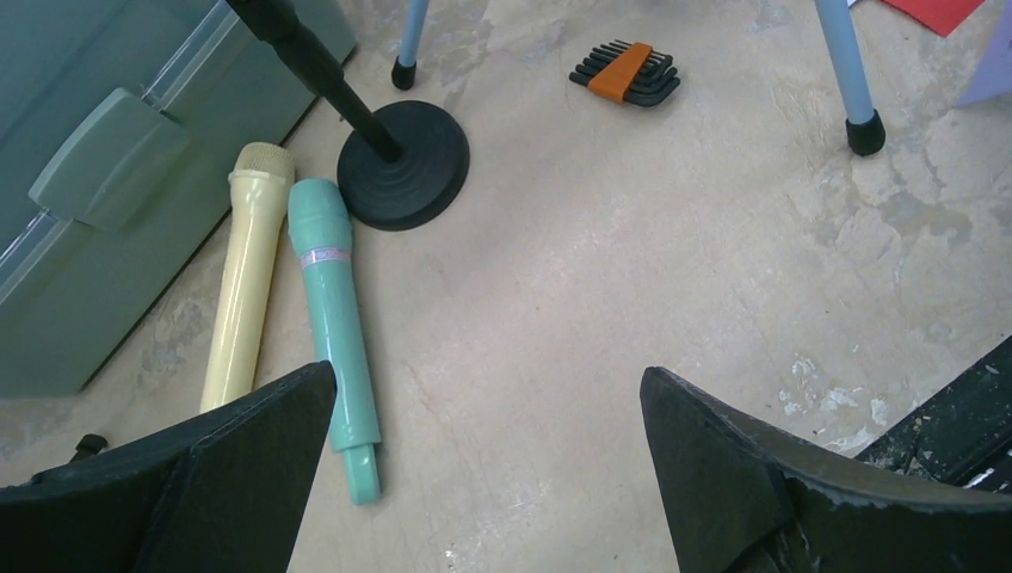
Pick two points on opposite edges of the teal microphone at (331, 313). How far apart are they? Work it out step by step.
Real size ≈ 23.1 cm
Opposite edges: (313, 179), (357, 503)
Size in the image = √((357 - 313)² + (503 - 179)²) = 327 px
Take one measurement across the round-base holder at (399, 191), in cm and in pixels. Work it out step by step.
Real size ≈ 10.8 cm
Opposite edges: (352, 214), (453, 119)
Size in the image = √((453 - 352)² + (214 - 119)²) = 139 px
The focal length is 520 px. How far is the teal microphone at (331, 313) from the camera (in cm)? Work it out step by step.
Depth = focal length · real size / size in the image = 520 · 23.1 / 327 = 36.7 cm
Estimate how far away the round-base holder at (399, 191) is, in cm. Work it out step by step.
Depth = focal length · real size / size in the image = 520 · 10.8 / 139 = 40.4 cm
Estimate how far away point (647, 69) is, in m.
0.371
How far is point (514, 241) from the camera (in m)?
0.374
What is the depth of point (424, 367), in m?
0.364
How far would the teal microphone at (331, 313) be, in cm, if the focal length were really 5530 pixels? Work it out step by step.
Depth = focal length · real size / size in the image = 5530 · 23.1 / 327 = 390.7 cm
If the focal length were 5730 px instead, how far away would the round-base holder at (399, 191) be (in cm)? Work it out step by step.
Depth = focal length · real size / size in the image = 5730 · 10.8 / 139 = 445.2 cm
